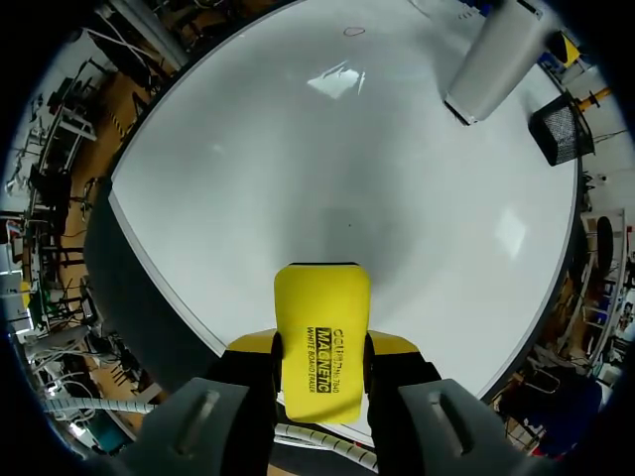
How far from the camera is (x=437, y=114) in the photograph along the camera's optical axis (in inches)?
6.21

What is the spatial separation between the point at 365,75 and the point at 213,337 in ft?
0.994

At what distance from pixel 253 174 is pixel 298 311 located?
126 millimetres

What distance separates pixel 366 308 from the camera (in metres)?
0.092

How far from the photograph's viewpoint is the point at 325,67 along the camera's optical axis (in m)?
0.163

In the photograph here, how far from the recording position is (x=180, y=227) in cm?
17.0

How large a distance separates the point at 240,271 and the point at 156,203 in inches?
5.10

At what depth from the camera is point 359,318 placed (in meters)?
0.091

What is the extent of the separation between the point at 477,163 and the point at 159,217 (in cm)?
33.3

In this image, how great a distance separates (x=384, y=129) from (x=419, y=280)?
13.4 cm

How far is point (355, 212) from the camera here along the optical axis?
0.162m

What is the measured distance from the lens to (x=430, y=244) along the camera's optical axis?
0.523ft

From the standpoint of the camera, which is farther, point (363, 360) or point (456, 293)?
point (456, 293)

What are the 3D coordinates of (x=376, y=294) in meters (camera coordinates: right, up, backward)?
(0.044, -0.041, -0.162)

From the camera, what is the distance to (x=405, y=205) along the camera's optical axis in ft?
0.526

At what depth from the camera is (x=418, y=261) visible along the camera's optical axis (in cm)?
16.0

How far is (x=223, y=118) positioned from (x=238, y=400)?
22.5 cm

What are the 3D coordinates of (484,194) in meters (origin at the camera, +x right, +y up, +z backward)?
(0.159, 0.047, -0.156)

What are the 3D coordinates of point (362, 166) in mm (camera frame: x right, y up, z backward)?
(33, 63, -162)

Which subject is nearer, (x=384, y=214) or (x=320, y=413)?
(x=320, y=413)
